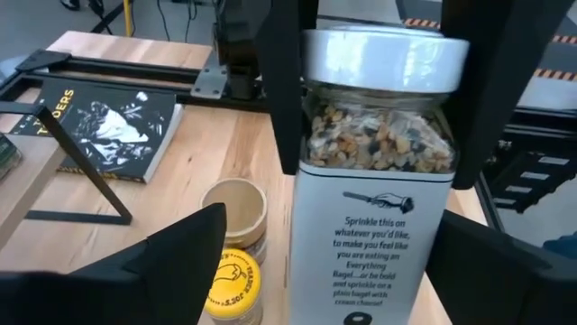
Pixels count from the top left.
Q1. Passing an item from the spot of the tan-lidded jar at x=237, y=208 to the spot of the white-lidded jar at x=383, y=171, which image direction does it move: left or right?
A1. right

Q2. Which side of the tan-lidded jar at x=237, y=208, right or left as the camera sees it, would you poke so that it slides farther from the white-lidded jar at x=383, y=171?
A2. right

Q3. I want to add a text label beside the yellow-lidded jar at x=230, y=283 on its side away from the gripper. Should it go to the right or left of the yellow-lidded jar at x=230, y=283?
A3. left

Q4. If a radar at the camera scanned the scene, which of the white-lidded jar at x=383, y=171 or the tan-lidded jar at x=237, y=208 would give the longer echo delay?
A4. the tan-lidded jar

